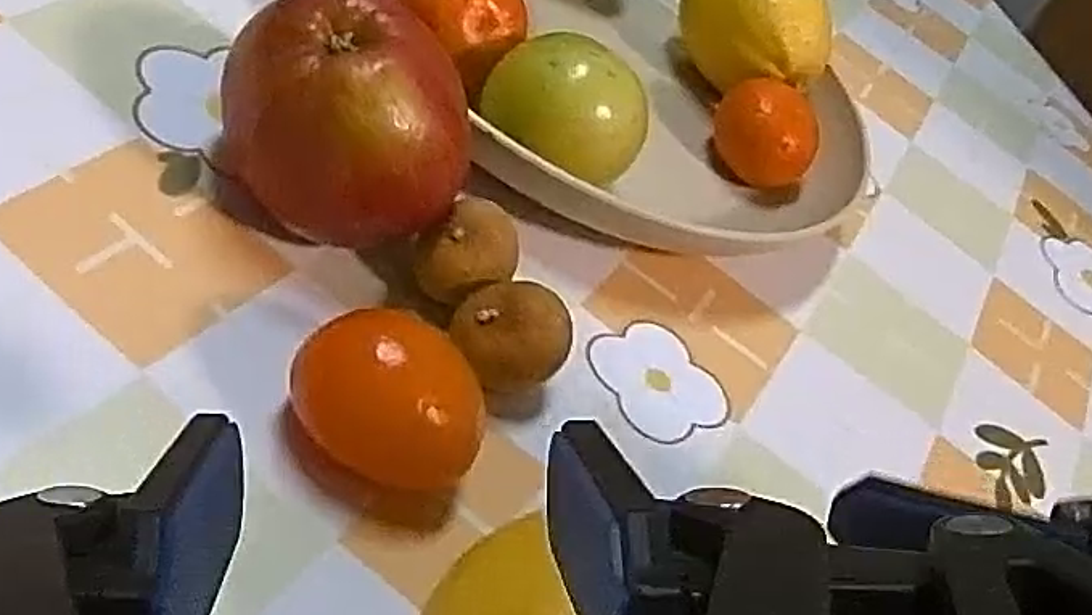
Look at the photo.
From which side should air be blown at the apple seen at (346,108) to move it toward the photo's middle, right or left?
Answer: left
To bring the apple horizontally closer to the green fruit seen at (560,94), is moving it leftward in the image the wrong way?
Answer: yes
